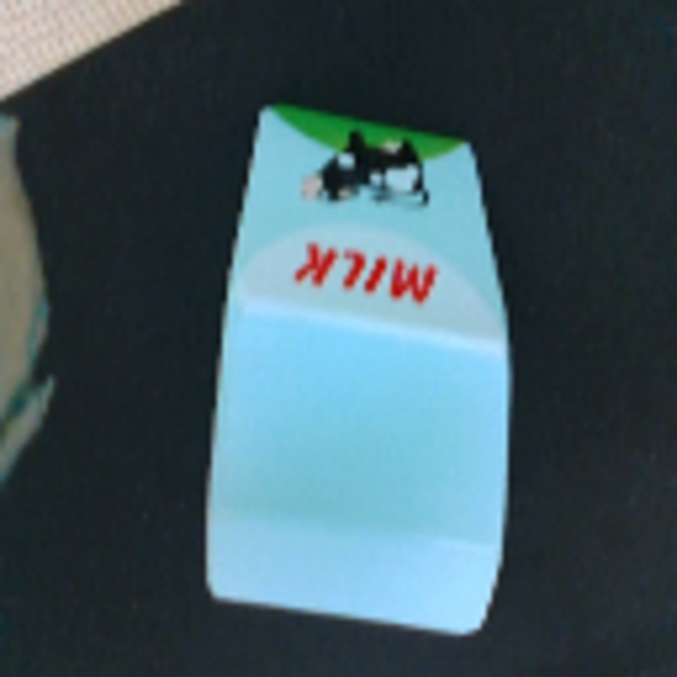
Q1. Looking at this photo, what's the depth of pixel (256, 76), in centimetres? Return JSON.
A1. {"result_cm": 12.9}

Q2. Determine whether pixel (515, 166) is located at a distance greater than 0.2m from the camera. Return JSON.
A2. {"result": false}

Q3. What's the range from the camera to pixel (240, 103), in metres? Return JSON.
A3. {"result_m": 0.131}

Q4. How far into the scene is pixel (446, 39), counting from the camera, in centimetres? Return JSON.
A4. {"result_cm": 12.9}

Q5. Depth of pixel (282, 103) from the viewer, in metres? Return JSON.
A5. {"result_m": 0.132}

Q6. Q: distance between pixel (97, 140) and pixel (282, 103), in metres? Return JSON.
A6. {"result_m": 0.038}

